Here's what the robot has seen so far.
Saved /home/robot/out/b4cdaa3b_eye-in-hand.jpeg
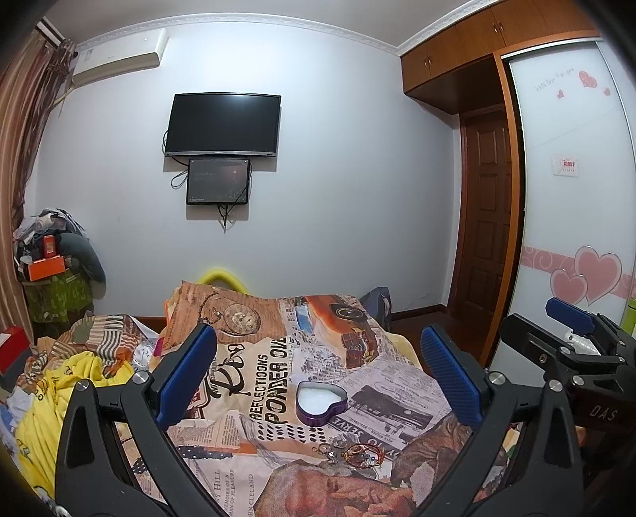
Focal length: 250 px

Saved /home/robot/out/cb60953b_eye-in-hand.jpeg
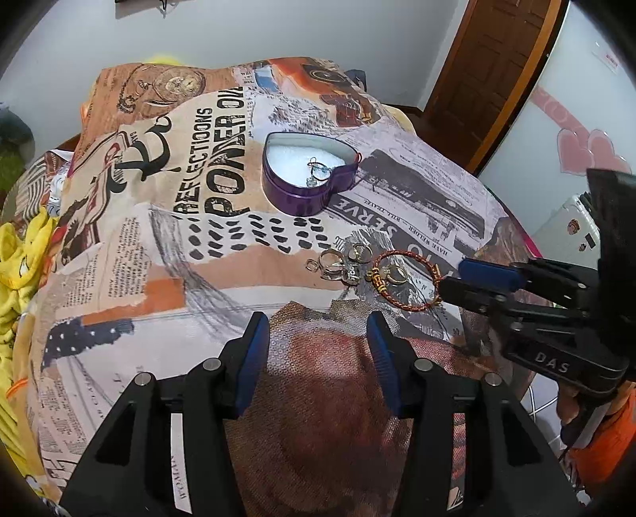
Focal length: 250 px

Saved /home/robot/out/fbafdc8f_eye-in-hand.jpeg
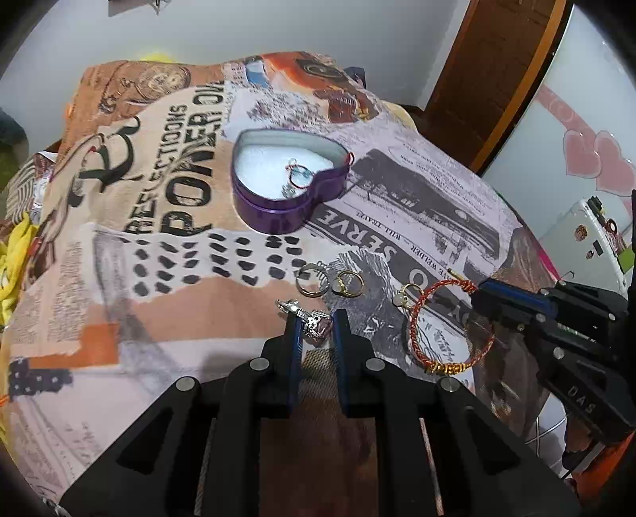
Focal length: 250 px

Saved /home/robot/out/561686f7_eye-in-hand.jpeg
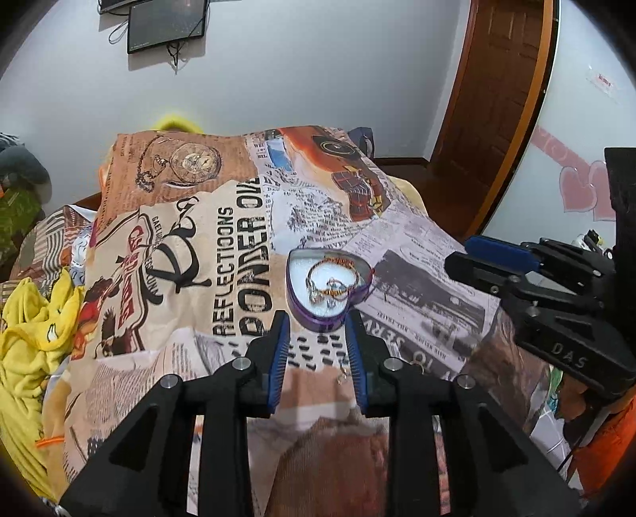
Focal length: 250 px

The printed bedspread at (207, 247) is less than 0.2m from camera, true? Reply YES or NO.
NO

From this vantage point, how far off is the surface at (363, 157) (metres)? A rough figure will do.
0.7m

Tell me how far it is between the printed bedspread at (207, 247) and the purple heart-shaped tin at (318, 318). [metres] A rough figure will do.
0.2m

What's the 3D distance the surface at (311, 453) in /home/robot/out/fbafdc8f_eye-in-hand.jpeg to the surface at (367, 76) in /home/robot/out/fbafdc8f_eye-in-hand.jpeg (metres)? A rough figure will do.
1.9m

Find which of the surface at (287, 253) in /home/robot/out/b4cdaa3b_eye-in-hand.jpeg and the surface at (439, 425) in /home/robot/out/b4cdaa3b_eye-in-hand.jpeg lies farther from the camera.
the surface at (287, 253) in /home/robot/out/b4cdaa3b_eye-in-hand.jpeg

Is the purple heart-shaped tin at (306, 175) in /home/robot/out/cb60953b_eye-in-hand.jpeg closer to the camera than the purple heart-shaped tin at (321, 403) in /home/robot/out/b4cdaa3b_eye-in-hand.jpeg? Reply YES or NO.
YES

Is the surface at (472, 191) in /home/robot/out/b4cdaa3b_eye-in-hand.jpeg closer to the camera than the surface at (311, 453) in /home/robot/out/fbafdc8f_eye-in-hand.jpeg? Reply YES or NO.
NO

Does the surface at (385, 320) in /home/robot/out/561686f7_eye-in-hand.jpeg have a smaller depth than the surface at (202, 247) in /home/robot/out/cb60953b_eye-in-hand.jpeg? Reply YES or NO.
NO

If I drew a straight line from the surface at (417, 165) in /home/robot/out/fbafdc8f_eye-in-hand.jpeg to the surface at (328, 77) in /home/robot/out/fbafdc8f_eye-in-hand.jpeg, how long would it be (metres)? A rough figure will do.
0.5m

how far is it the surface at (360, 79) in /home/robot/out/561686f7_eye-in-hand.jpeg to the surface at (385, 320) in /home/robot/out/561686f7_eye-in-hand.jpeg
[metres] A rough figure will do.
1.6m

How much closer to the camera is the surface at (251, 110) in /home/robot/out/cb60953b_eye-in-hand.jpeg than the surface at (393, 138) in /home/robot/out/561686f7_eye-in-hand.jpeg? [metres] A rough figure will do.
1.4m

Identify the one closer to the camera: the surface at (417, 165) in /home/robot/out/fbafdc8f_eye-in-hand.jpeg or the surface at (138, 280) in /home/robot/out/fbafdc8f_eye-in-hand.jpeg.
the surface at (138, 280) in /home/robot/out/fbafdc8f_eye-in-hand.jpeg

